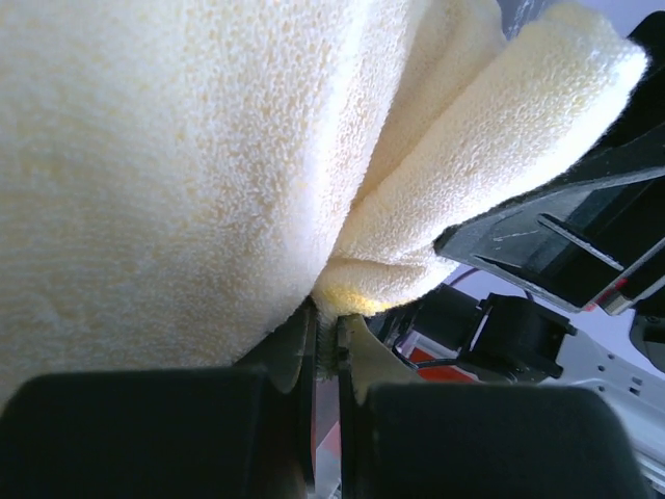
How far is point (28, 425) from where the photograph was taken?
3.1cm

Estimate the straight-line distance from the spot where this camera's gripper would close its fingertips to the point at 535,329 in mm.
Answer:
305

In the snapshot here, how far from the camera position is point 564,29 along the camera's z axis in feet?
0.274

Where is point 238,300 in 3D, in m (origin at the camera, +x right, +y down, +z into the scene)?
(-0.022, 0.011, 0.095)

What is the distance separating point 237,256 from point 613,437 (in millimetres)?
74

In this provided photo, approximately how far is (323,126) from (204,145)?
29 millimetres

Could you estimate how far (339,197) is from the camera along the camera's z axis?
113 millimetres

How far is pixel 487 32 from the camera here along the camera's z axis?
0.349ft

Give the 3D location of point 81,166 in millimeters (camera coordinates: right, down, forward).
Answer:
(-39, -13, 61)

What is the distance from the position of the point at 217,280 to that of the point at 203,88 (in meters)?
0.039

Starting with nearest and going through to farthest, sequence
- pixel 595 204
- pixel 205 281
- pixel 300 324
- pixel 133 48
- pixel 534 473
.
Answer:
pixel 534 473, pixel 133 48, pixel 205 281, pixel 300 324, pixel 595 204

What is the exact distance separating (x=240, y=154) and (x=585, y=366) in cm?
40.1

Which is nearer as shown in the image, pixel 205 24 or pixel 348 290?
pixel 205 24

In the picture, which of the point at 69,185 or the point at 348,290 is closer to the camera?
the point at 69,185

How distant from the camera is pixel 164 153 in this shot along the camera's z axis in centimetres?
6.9

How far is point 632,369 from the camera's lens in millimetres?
374

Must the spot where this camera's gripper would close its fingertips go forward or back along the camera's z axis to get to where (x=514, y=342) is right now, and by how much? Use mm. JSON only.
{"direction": "forward", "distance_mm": 224}

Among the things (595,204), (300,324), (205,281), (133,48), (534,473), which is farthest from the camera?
(595,204)

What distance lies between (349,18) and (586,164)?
0.088 m

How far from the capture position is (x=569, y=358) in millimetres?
370

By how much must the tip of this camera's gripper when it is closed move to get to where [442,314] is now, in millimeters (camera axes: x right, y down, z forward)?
(115, 45, 274)

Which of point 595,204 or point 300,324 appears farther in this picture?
point 595,204

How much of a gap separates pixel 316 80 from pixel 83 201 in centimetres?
5.0

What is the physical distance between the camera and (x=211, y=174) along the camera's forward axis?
77mm

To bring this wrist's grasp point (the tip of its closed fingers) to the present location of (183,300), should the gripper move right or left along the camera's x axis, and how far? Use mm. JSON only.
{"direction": "left", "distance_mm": 29}

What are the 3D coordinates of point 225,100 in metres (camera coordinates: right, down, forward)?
(-0.020, -0.028, 0.074)

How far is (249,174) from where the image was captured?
3.29 inches
